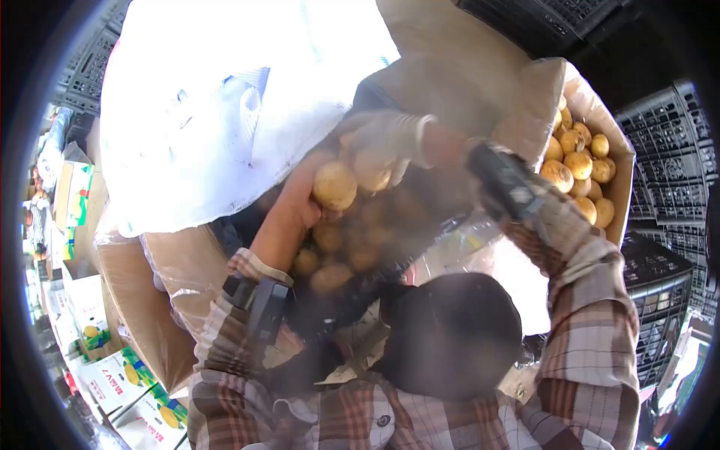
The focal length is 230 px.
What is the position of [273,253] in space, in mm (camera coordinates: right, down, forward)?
(-117, 18, 253)

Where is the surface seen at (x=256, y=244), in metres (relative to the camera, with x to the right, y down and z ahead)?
(-0.139, 0.008, 0.251)

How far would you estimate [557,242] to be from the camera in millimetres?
159

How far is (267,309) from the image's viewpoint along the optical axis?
0.199 meters

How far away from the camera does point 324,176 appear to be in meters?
0.287

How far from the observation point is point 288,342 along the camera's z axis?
61.5 cm

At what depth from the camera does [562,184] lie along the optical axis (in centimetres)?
29.9

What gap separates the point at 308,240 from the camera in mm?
486

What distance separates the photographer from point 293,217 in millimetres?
275

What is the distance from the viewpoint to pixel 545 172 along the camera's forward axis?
322mm

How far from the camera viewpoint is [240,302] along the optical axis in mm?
215

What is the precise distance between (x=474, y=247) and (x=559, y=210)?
6.08 inches

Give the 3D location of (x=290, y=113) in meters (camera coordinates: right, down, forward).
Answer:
(-0.121, -0.183, 0.288)

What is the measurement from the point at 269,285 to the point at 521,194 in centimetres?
23.8
